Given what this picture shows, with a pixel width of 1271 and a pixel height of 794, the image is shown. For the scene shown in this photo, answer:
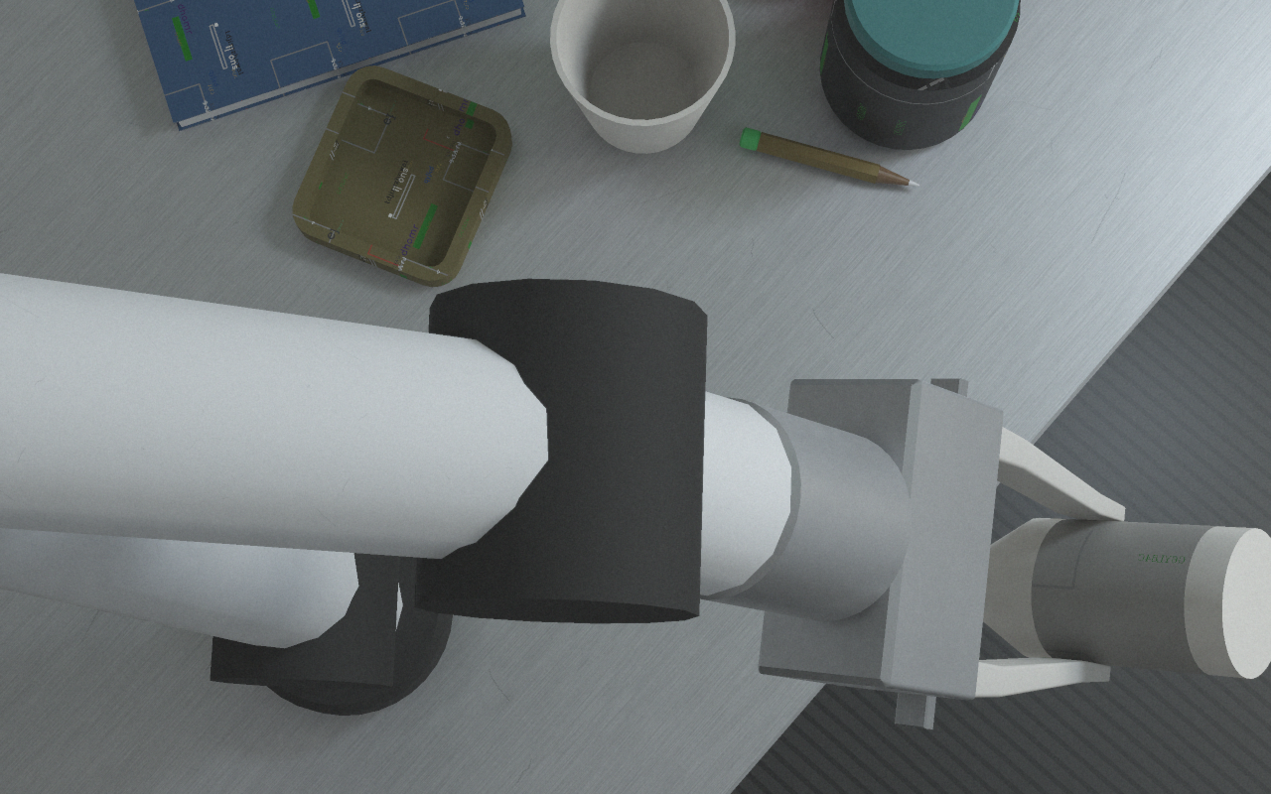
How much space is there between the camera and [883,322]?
1.085 meters

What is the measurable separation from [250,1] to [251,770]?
39.3cm

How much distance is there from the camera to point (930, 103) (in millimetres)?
1022

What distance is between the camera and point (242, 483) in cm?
51.6

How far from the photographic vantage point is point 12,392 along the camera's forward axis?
0.480 metres

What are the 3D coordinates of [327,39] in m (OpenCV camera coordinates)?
(-0.159, -0.185, 1.099)

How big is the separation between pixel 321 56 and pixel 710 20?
20.5 centimetres

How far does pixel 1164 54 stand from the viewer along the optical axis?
1.110 metres

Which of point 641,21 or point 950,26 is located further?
point 641,21

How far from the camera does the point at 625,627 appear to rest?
1.057 meters

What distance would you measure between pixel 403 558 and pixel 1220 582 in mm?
408

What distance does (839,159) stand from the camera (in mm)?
1090

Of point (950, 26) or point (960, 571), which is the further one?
point (950, 26)

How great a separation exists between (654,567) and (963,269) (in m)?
0.558

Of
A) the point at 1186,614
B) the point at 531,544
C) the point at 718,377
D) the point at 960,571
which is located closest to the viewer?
the point at 531,544

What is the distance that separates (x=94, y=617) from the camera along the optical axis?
1.060 meters

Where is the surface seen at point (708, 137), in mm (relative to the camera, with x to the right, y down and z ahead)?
(38, -134, 1103)
